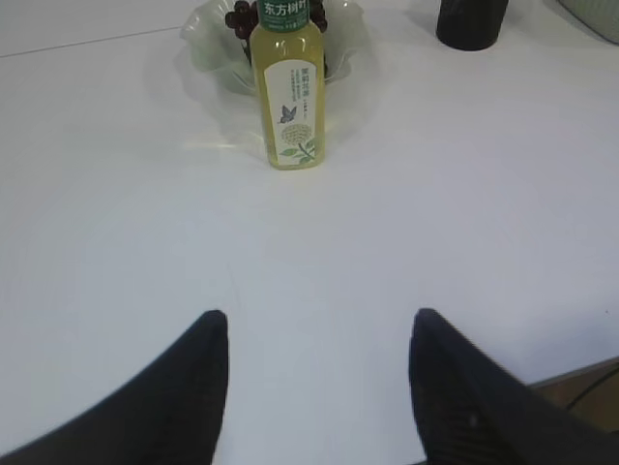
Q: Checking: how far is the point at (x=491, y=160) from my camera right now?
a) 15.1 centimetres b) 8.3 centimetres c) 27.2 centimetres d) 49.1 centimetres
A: d)
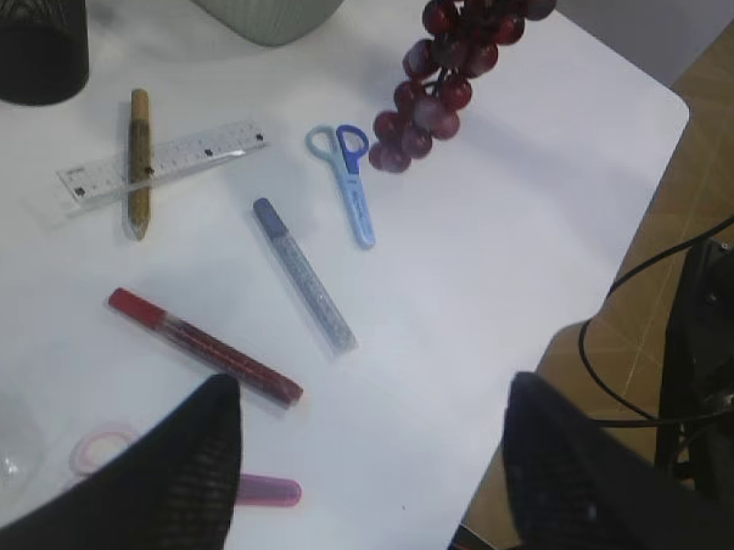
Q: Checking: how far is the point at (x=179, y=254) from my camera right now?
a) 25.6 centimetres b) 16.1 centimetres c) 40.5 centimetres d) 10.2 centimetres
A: c)
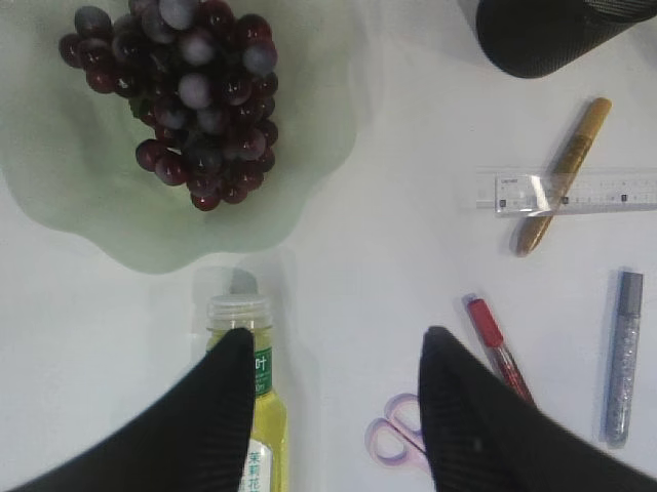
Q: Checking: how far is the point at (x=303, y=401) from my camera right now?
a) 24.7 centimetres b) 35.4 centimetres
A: b)
